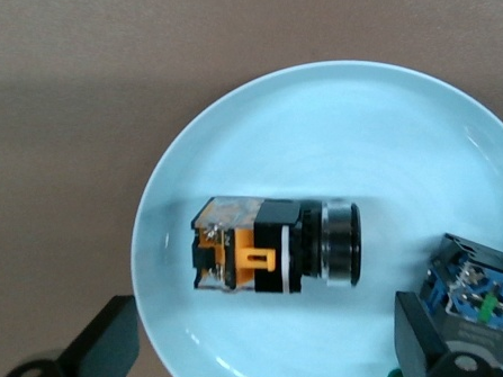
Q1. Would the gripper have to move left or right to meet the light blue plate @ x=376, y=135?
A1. right

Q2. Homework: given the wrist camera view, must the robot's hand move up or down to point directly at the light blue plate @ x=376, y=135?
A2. up

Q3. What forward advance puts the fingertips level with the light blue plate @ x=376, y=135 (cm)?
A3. about 4 centimeters

